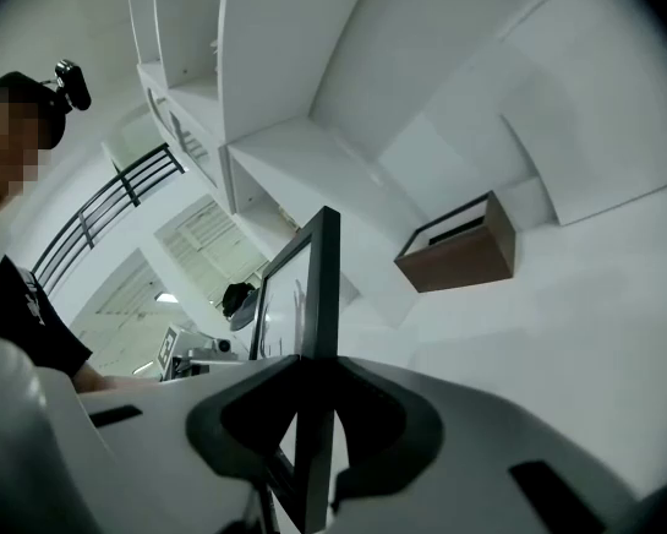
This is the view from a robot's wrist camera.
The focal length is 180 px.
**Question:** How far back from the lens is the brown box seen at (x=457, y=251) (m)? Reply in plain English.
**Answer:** Around 0.264 metres.

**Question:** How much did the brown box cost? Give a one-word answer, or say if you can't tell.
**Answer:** Unknown

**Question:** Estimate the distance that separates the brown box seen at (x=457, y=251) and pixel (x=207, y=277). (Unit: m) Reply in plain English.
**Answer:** Estimated: 3.862 metres.

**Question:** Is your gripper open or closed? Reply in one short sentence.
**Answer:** My gripper is closed on a black frame.

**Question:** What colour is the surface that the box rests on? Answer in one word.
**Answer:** White

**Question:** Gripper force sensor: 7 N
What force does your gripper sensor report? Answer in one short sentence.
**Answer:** My gripper force sensor reads 7 N.

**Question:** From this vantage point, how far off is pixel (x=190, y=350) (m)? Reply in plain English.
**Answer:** That's 0.182 metres.

